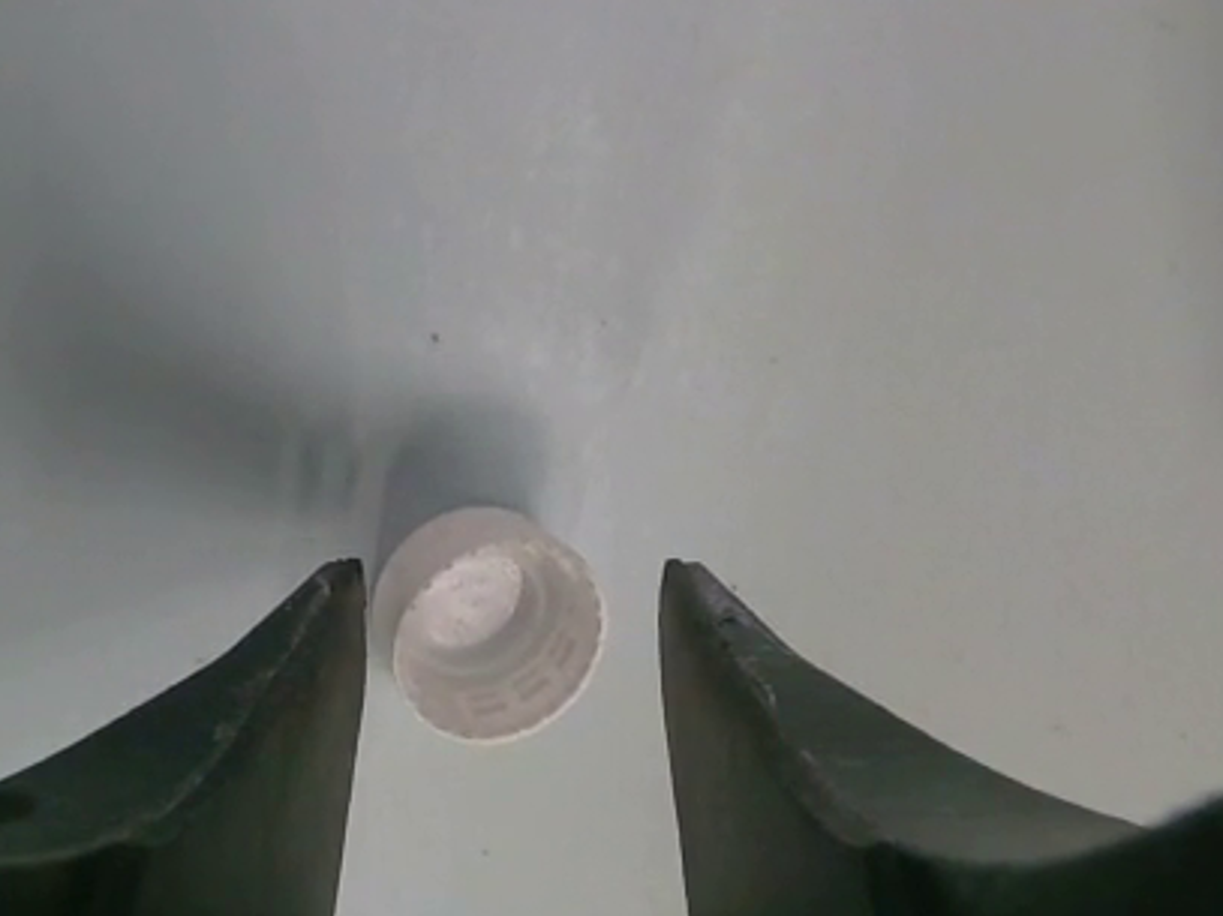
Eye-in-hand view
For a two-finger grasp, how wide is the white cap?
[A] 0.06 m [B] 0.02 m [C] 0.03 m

[C] 0.03 m

